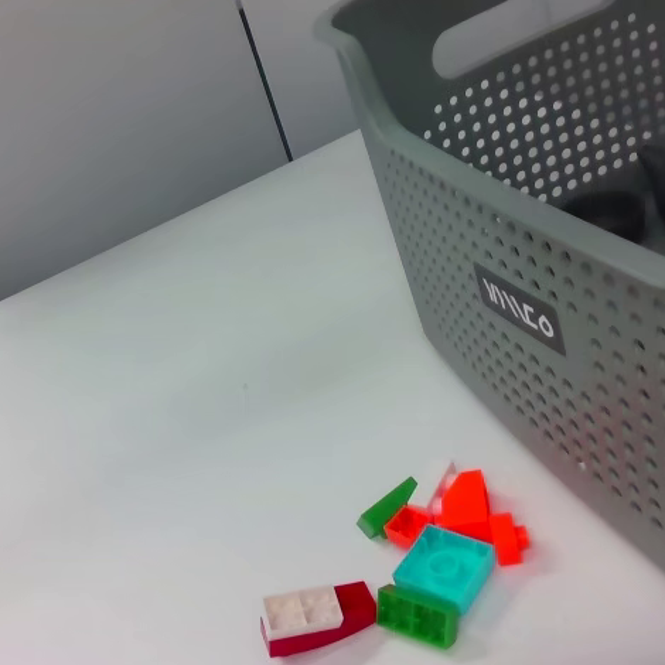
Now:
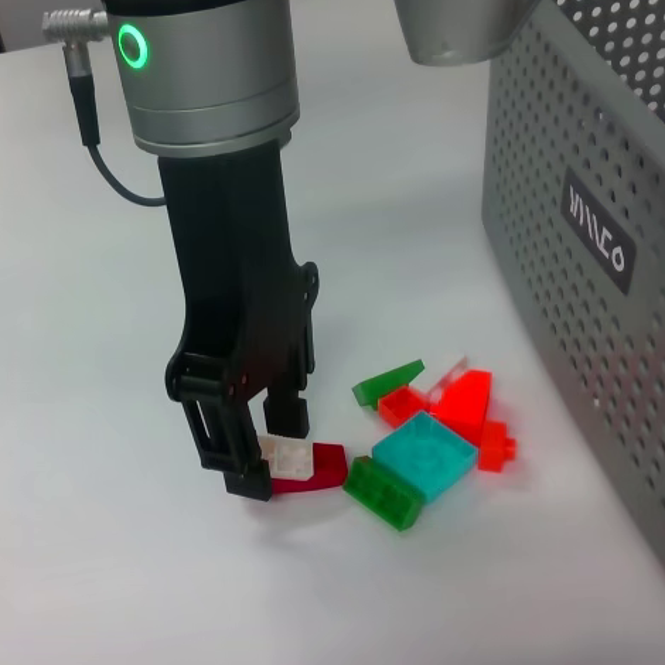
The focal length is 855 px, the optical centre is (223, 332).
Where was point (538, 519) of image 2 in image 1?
[572, 597]
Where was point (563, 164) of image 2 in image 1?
[470, 262]
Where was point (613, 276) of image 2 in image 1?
[547, 343]
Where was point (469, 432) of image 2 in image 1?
[478, 531]
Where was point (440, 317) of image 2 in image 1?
[419, 434]
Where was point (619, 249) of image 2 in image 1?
[543, 318]
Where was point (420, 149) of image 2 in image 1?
[355, 292]
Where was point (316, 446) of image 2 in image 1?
[338, 589]
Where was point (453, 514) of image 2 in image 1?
[490, 617]
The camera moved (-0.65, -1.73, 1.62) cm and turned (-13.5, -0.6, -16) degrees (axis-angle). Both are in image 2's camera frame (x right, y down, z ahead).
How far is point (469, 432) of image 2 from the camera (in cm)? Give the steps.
In image 1: (478, 531)
Lens distortion: small
Corrected for the turn = (478, 531) rotated by (13.5, 0.6, 16) degrees = (443, 390)
Parallax in y = 390 - 432 = -42 px
Pixels from centre = 390 - 332 = 58 px
Depth = (focal length * move down - pixels from centre * move ahead) / parallax = (855 * (-1.73) - 58 * 1.62) / (-42) = (-1479.15 - 93.96) / (-42) = -1573.11 / (-42) = 37.5 cm
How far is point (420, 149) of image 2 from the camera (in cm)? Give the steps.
In image 1: (355, 292)
Lens distortion: small
Corrected for the turn = (355, 292) rotated by (13.5, 0.6, 16) degrees = (404, 128)
Parallax in y = 128 - 149 = -21 px
Pixels from centre = 128 - 332 = -204 px
Depth = (focal length * move down - pixels from centre * move ahead) / parallax = (855 * (-1.73) - (-204) * 1.62) / (-21) = (-1479.15 - (-330.48)) / (-21) = -1148.67 / (-21) = 54.7 cm
